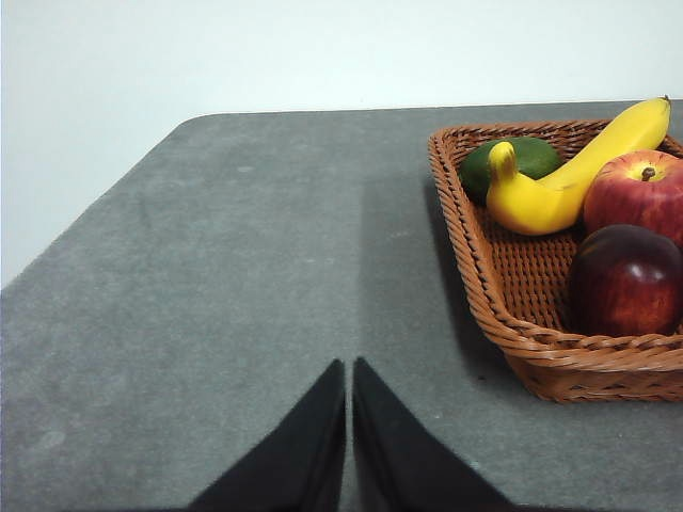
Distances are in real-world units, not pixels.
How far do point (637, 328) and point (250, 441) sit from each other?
0.665 feet

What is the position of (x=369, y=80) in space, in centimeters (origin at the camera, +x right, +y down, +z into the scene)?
(2.9, -25.1, 69.0)

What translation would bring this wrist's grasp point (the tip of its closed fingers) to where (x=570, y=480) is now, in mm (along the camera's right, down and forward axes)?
(99, 72, 97)

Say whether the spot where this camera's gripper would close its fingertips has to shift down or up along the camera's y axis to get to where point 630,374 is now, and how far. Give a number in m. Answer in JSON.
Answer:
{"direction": "down", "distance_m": 0.024}

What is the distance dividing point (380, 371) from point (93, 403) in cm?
16.0

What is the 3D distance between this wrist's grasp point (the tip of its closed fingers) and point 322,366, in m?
0.166

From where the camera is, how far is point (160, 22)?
0.654 meters

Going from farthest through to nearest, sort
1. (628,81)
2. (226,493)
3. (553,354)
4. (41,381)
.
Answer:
(628,81) → (41,381) → (553,354) → (226,493)

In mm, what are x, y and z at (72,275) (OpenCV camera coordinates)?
(-213, 15, 375)

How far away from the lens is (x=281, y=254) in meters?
0.389

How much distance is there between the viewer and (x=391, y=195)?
1.547 ft

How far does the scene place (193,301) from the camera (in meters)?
0.342

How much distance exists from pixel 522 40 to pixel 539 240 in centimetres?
41.7

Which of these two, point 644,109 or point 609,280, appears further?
point 644,109

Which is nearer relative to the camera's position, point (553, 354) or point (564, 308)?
point (553, 354)

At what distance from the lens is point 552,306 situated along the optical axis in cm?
30.6

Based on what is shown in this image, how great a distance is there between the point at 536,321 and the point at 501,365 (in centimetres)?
3.8

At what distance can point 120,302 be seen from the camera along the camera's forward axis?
34.4cm

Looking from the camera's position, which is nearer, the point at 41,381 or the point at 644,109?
the point at 41,381

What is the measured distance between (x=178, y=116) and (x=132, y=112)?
0.219ft

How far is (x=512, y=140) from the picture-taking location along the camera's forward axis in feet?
1.328

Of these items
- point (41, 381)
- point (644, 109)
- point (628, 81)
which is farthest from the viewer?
point (628, 81)

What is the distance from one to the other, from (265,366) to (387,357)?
0.073m

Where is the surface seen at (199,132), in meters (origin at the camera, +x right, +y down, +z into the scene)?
(-0.208, -0.172, 0.672)

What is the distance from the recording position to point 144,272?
375 millimetres

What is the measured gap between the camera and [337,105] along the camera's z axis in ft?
2.323

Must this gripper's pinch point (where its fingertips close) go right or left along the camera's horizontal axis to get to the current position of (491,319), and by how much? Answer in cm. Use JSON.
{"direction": "right", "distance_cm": 6.4}
